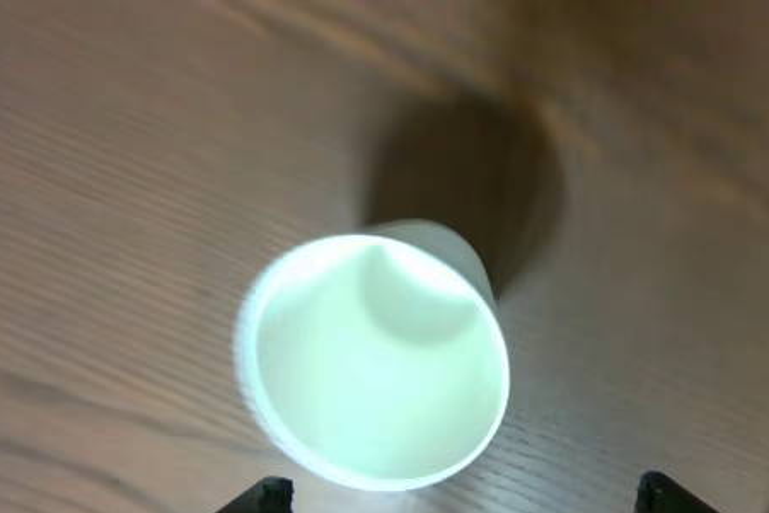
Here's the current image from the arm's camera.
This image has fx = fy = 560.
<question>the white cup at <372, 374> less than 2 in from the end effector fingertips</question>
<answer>No</answer>
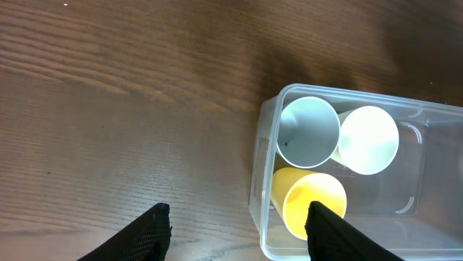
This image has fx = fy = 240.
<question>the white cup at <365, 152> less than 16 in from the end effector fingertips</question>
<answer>Yes</answer>
